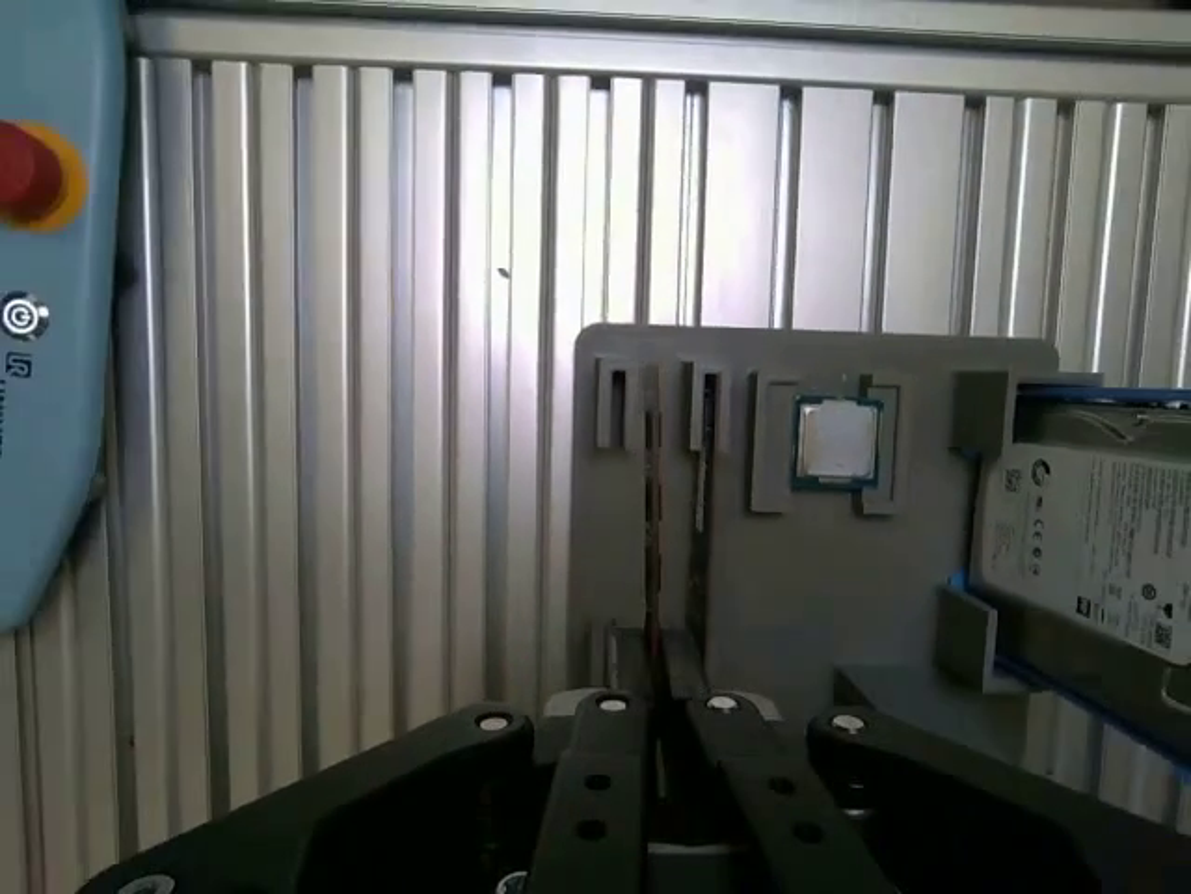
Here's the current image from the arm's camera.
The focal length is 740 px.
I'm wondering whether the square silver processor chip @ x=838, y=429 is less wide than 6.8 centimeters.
yes
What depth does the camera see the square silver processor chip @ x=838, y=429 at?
~29.6 centimeters
